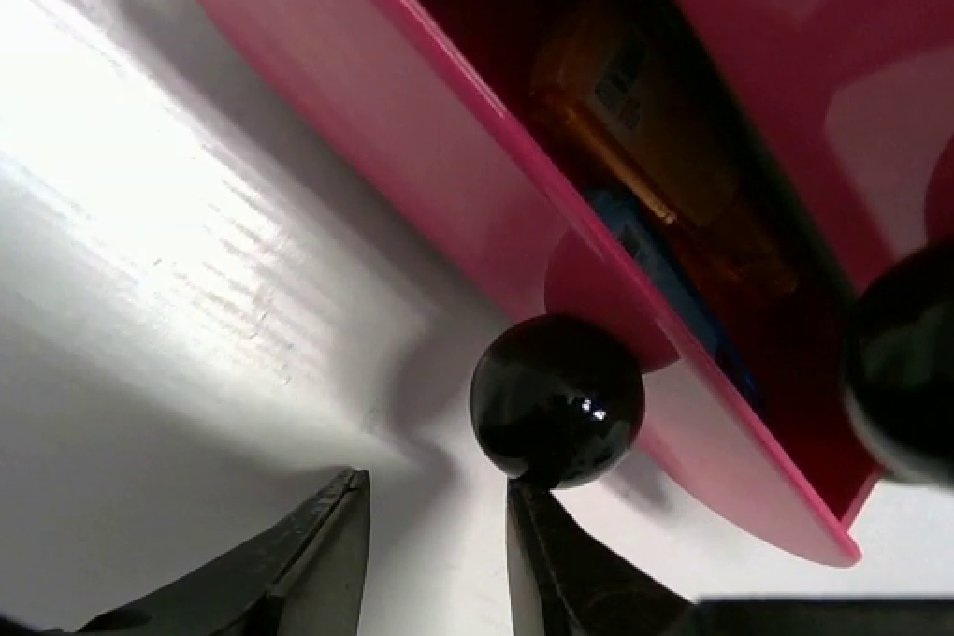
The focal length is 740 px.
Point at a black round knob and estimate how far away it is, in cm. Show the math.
Position in the image: (556, 386)
Endpoints: (478, 364), (633, 442)
Span in pixels = sqrt((633 - 478)**2 + (442 - 364)**2) = 174 px
Real span ~ 3.1 cm
Depth = focal length * real span / span in pixels = 740 * 3.1 / 174 = 13.2 cm
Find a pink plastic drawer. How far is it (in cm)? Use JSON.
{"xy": [352, 40], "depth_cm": 9.0}
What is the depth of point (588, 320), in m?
0.127
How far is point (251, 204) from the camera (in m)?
0.128
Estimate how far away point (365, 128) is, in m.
0.110
